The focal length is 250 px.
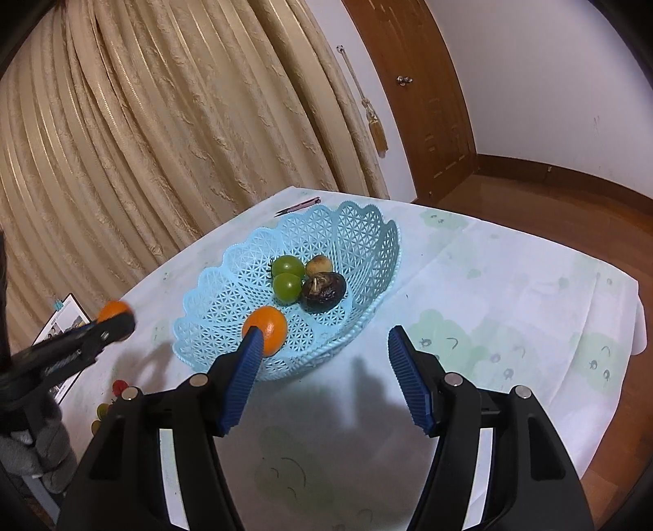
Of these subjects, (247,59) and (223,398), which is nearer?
(223,398)

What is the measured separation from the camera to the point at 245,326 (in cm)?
19.5

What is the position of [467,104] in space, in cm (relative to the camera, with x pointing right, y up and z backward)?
(132.0, 148.7, -164.0)

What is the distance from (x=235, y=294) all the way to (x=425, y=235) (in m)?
0.218

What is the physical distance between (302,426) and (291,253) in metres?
0.195

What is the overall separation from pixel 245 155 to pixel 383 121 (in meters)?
0.868

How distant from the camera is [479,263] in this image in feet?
0.627

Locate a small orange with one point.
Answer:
(267,328)

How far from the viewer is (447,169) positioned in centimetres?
173.7

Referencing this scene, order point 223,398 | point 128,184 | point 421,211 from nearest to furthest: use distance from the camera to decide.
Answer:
point 223,398
point 421,211
point 128,184

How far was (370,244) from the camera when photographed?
0.230 meters

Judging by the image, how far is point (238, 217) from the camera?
58.3cm

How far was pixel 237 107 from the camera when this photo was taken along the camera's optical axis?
822 millimetres

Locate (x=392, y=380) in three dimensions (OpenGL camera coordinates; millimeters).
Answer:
(45, -73, -147)

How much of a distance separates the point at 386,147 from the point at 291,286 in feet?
4.374

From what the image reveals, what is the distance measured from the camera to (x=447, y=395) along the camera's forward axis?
0.223 ft

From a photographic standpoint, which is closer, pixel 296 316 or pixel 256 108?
pixel 296 316

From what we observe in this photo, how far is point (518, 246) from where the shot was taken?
0.599ft
